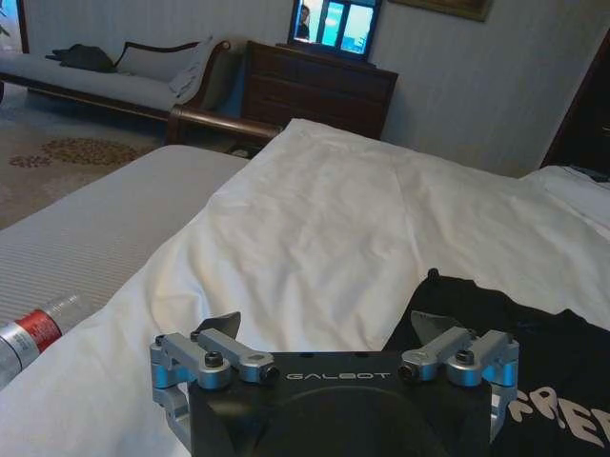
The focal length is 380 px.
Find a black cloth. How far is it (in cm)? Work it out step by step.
Pixel: (86, 57)
Edges: (52, 52), (112, 61)
Span in pixels = √((112 − 52)² + (61 − 52)²) = 61 px
True span ≈ 48.3 cm
Depth = focal length × true span ÷ span in pixels = 380 × 48.3 ÷ 61 = 300.9 cm
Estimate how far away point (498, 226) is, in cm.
90.9
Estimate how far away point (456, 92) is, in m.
3.189
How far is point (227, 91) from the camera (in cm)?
304.8
